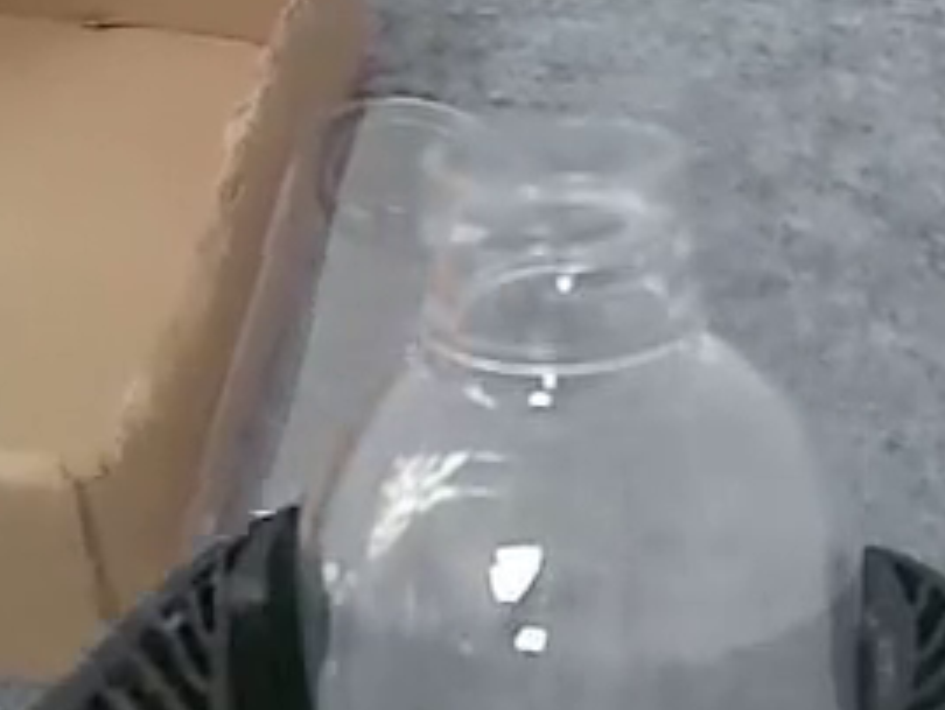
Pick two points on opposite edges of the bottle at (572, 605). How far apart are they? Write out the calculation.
Physical span ≈ 4.0 cm
Endpoints: (330, 605), (848, 605)
Span in pixels = 848 − 330 = 518 px
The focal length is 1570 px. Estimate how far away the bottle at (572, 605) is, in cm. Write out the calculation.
Depth = focal length × physical span ÷ span in pixels = 1570 × 4.0 ÷ 518 = 12.1 cm
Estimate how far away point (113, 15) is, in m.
0.332
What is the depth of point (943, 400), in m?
0.283
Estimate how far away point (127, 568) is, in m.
0.206
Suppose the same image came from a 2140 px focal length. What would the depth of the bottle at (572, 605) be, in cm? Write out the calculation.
Depth = focal length × physical span ÷ span in pixels = 2140 × 4.0 ÷ 518 = 16.5 cm
